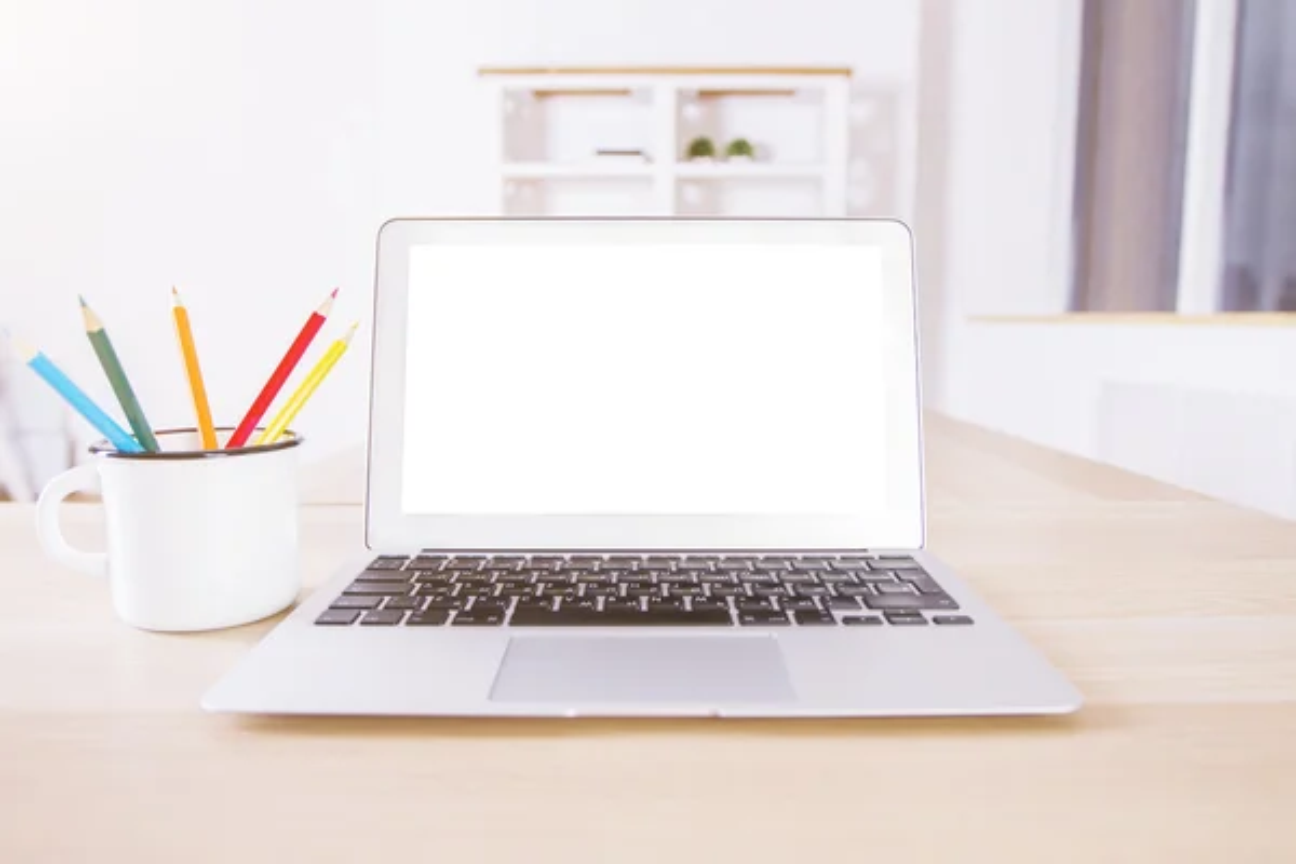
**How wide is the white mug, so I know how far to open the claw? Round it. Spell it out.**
Eleven centimetres

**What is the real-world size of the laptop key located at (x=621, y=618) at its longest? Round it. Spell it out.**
Nine centimetres

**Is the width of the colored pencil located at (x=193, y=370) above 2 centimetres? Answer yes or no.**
No

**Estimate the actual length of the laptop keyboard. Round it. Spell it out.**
Twenty-eight centimetres

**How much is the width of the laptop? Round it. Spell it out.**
Twenty-eight centimetres

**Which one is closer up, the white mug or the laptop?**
The white mug

